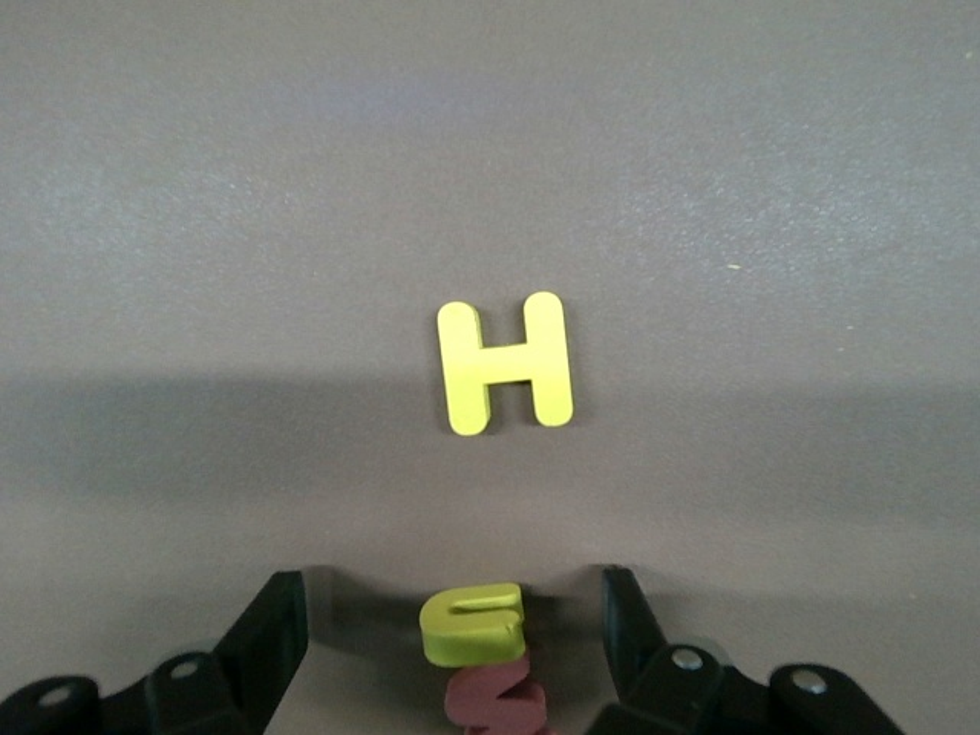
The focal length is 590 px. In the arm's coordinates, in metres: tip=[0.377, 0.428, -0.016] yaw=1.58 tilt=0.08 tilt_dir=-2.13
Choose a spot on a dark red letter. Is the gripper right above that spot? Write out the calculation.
Dark red letter: pixel (499, 699)
Spot straight below the gripper: (454, 585)
Gap right in the image ≈ 0.014 m
Gap up in the image ≈ -0.020 m
Image right, in the arm's axes = (cos(yaw), sin(yaw)) = (cos(1.58), sin(1.58)) = (-0.009, 1.000)
Image up, in the arm's axes = (-sin(yaw), cos(yaw)) = (-1.000, -0.009)
Move = gap right * image right + gap up * image up = 0.014 * (-0.009, 1.000) + (-0.020) * (-1.000, -0.009) = (0.020, 0.014) m
New position = tip + move = (0.377, 0.428) + (0.020, 0.014) = (0.397, 0.442) m
Distance to move = sqrt(0.020^2 + 0.014^2) = 0.024 m
Lined up (within 0.02 m)? 0.024 >= 0.02, so no
